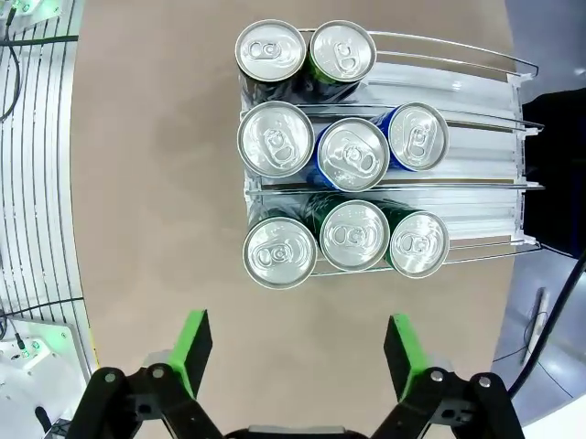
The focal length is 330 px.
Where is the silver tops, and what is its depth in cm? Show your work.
Position in the image: (352, 154)
Edges: (352, 118), (352, 191)
Apparent span = 191 - 118 = 73 px
Real span ≈ 5.1 cm
Depth = focal length · real span / apparent span = 330 · 5.1 / 73 = 23.1 cm
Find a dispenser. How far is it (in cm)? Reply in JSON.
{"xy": [476, 64], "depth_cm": 34.9}
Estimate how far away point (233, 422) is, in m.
0.409
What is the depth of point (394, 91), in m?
0.345
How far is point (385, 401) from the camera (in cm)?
42.3
